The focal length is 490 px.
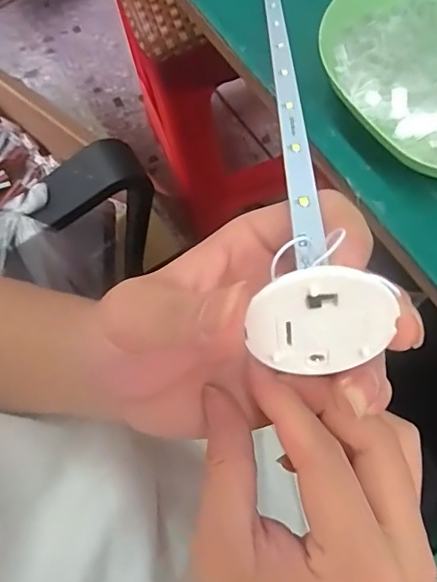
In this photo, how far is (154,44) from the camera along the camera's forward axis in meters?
0.633

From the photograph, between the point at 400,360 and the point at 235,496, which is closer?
the point at 235,496

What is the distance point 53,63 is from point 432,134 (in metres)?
1.310

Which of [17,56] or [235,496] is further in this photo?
[17,56]

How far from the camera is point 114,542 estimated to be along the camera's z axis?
25.9cm

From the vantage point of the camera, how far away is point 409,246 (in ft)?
0.865

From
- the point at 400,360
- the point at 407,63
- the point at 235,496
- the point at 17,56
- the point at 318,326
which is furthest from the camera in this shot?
the point at 17,56

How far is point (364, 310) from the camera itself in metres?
0.116

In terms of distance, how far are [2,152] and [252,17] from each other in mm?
971

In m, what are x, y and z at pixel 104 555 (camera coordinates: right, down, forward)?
(-0.055, 0.132, 0.250)

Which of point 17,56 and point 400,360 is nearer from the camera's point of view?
point 400,360

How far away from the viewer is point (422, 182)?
10.56 inches

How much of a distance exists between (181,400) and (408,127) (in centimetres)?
19.8

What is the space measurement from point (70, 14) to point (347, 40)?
1380 millimetres

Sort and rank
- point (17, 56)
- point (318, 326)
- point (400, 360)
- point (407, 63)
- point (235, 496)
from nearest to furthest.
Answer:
point (318, 326) < point (235, 496) < point (407, 63) < point (400, 360) < point (17, 56)

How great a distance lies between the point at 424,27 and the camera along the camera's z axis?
292 millimetres

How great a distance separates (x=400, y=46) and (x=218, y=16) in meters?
0.120

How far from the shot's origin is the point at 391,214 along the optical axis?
0.881 feet

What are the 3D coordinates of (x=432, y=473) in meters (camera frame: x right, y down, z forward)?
(0.211, 0.179, 0.452)

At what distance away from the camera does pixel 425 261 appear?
0.259 meters

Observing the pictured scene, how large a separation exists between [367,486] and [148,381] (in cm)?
8.6

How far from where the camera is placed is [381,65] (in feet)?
0.931

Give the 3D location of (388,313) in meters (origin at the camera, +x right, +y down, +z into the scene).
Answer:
(0.043, 0.006, 0.117)
